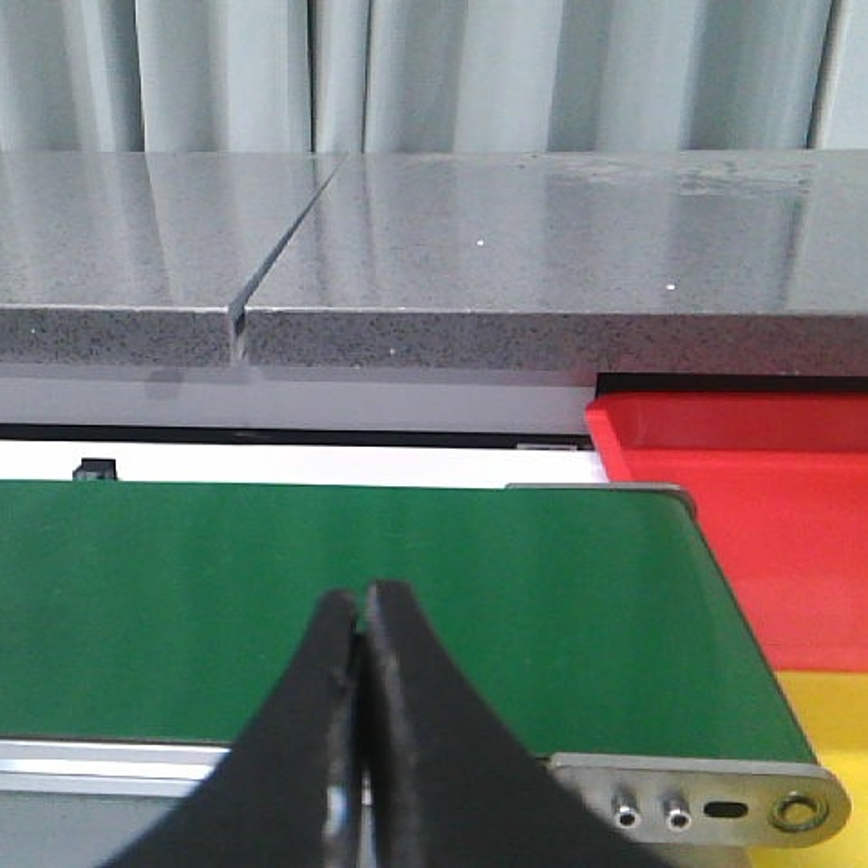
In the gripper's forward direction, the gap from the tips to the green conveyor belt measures 7 in.
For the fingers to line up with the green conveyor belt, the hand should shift 4 in to the left.
